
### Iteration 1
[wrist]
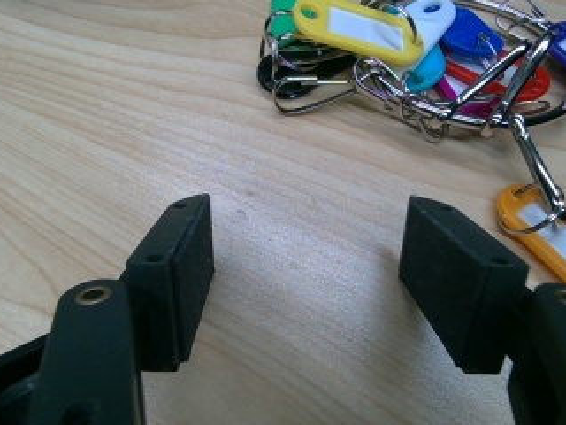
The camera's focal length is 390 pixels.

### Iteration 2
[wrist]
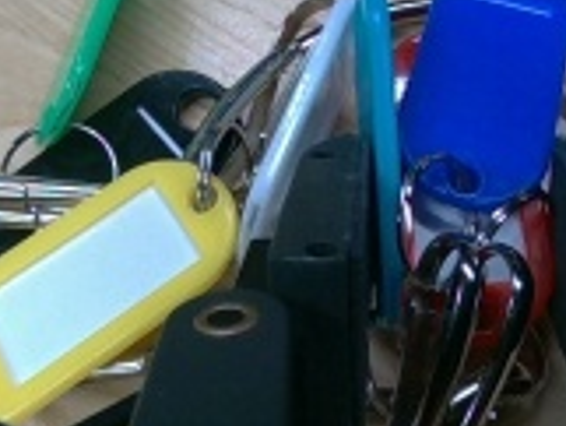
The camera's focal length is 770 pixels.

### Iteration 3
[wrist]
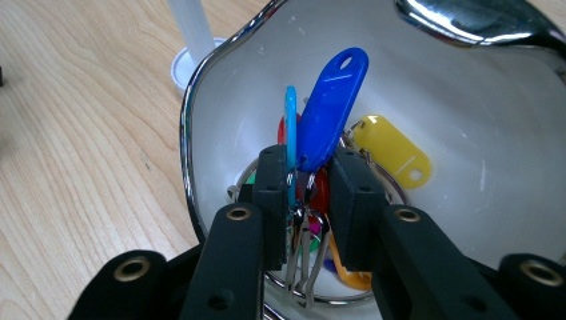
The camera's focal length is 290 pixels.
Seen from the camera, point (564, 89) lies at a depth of 7 cm.
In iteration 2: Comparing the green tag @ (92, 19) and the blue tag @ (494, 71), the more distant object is the green tag.
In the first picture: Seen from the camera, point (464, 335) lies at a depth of 7 cm.
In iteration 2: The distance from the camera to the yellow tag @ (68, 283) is 10 cm.
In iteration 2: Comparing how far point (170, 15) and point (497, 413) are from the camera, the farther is point (170, 15).
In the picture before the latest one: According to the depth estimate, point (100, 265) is 9 cm from the camera.
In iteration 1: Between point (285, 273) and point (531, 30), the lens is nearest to point (285, 273).
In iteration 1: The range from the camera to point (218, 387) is 9 cm.
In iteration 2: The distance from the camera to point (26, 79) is 14 cm.
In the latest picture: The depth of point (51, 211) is 19 cm.
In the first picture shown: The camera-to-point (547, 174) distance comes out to 11 cm.
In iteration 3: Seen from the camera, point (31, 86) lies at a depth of 25 cm.
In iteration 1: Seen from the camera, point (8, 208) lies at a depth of 12 cm.
